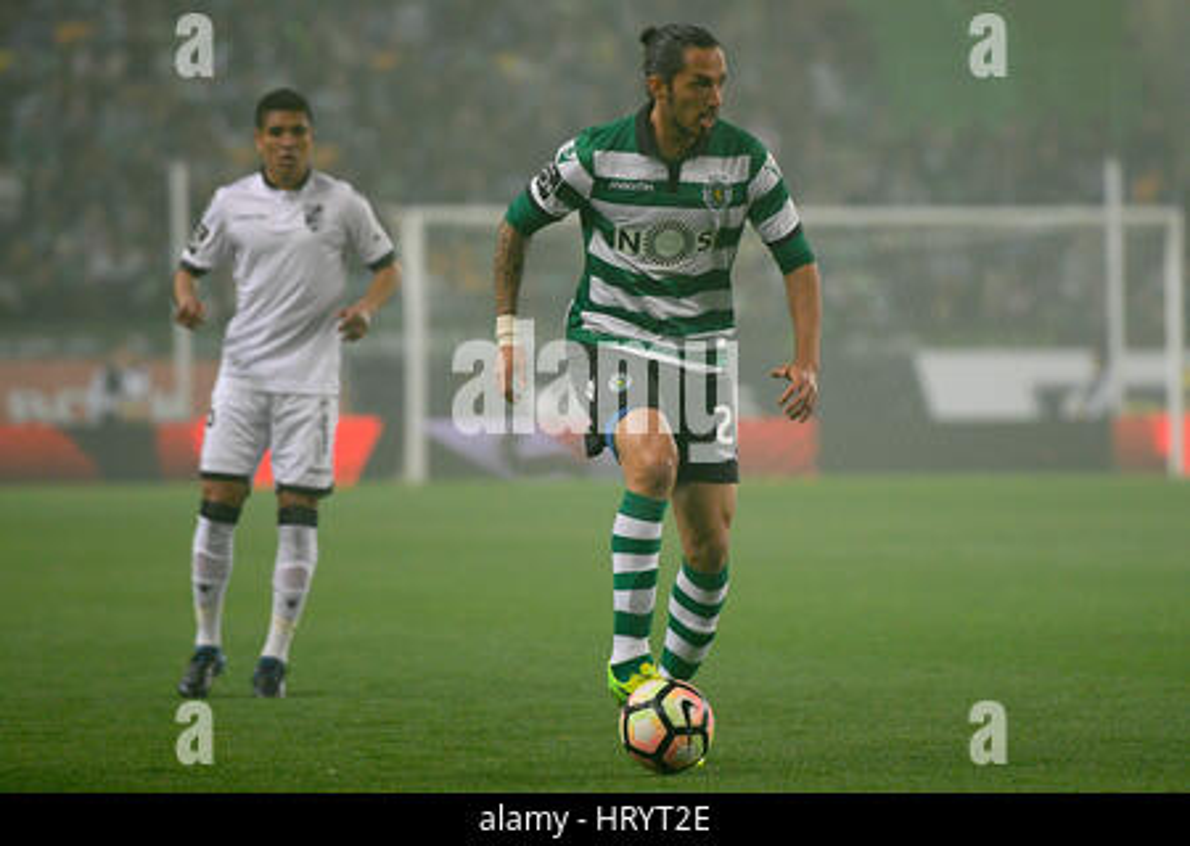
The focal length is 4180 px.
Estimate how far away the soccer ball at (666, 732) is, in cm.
1129.7
